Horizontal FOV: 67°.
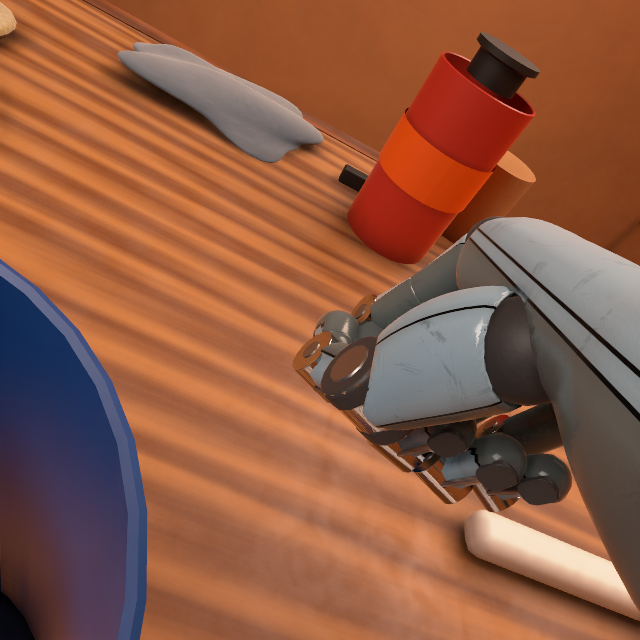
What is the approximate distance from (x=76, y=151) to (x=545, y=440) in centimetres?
51.1

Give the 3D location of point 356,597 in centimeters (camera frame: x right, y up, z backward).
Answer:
(2.4, -18.5, -32.1)

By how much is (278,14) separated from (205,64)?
1888mm

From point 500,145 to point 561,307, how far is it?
500mm

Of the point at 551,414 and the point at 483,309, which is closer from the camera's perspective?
the point at 483,309

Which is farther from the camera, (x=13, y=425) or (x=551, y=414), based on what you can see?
(x=551, y=414)

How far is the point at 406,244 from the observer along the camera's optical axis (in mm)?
611

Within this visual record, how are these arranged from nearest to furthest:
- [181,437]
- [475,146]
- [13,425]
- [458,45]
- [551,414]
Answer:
[13,425] < [551,414] < [181,437] < [475,146] < [458,45]

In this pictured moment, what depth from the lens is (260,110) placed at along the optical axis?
683 millimetres

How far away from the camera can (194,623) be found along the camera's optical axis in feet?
0.889

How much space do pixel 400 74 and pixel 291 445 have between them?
2.403 m

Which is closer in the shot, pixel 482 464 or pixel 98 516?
pixel 98 516

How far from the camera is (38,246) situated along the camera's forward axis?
394 mm

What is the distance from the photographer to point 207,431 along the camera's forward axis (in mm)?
352

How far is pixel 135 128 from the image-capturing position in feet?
1.863

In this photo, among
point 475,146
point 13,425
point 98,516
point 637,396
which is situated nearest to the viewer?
point 637,396

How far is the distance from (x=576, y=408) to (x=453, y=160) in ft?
1.659

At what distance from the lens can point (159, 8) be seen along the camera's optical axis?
232.5 centimetres

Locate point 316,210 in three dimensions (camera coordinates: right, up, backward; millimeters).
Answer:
(-5, 143, -628)

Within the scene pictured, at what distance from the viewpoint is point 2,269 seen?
0.096m

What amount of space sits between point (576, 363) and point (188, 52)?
0.782 m

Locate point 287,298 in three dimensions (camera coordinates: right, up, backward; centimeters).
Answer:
(-3.3, 2.2, -48.8)

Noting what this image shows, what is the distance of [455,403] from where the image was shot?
0.362ft
